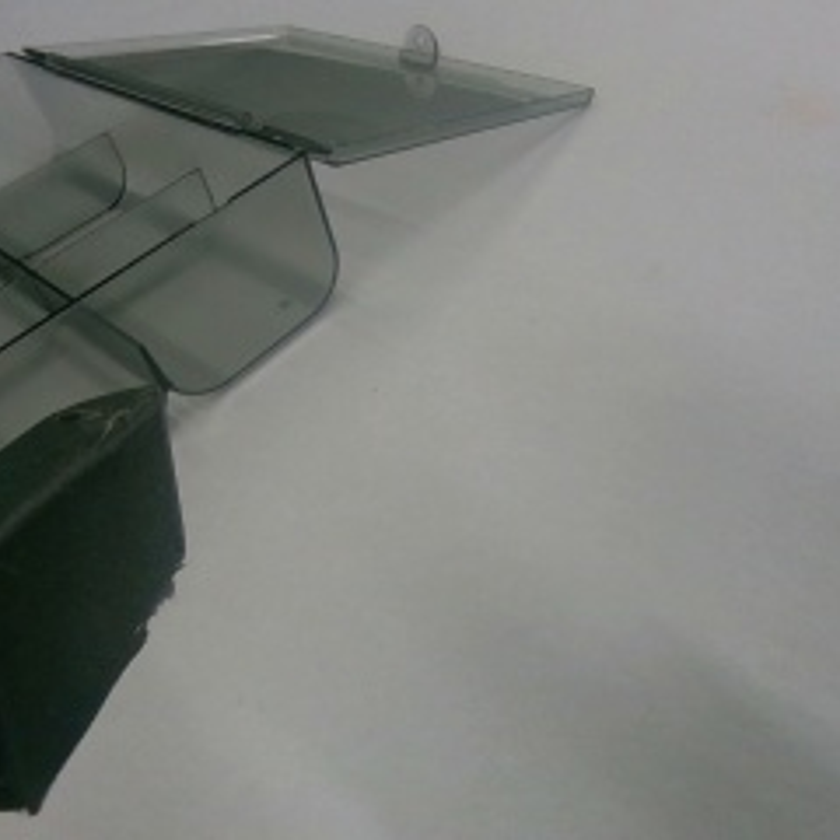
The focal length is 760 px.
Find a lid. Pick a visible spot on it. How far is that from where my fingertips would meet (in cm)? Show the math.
Where the fingertips would meet: at (534, 464), depth ≈ 11.2 cm
Lid: at (348, 99), depth ≈ 31.0 cm
Ahead = object depth − fingertip depth = 31.0 − 11.2 = 19.8 cm
Right of the fingertips ≈ -6.0 cm
Down from the fingertips ≈ -13.7 cm
Total distance = √(ahead² + right² + down²) = √(19.8² + (-6.0)² + (-13.7)²) = 24.8 cm
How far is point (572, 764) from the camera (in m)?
0.125
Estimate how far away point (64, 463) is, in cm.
7.1
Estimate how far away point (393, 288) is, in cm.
22.0
